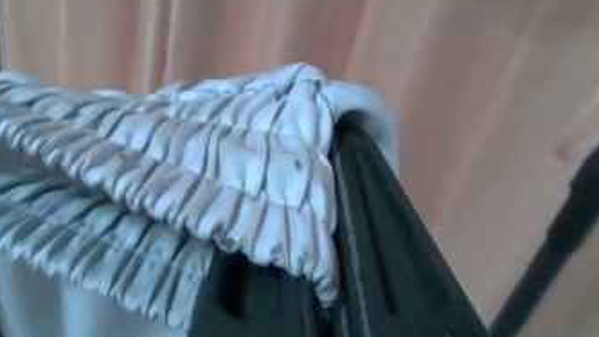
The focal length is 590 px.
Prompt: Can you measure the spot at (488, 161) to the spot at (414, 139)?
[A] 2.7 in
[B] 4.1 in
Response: B

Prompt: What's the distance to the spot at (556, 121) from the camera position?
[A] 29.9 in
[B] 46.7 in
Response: A

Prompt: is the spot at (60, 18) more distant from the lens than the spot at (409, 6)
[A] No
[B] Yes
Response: B

